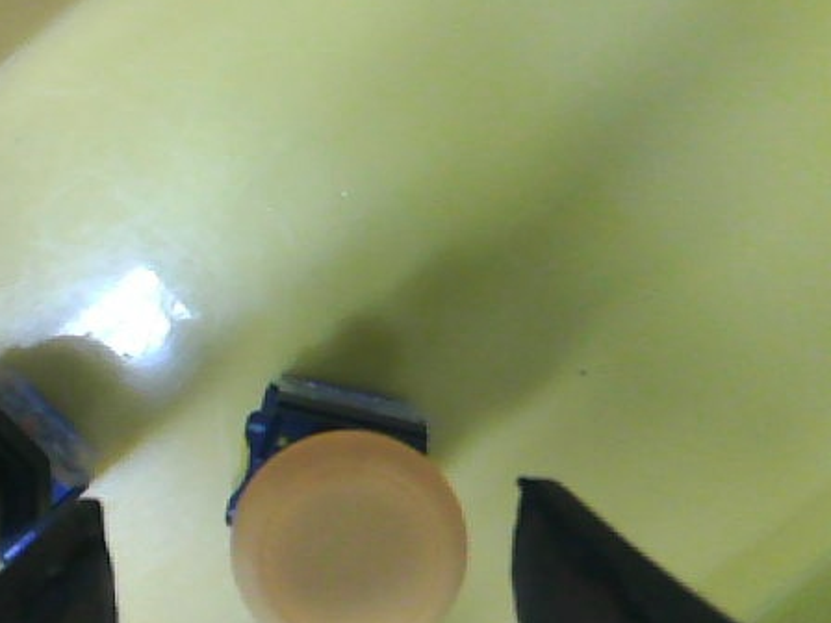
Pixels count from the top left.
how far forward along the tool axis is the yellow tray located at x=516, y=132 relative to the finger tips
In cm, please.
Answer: 12.2 centimeters.
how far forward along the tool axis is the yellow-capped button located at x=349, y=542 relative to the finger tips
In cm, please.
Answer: 2.8 centimeters.
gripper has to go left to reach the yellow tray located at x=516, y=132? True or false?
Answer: False.
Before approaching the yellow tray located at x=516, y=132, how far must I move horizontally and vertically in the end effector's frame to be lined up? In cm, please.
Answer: Right: 4.6 centimeters, up: 3.4 centimeters.
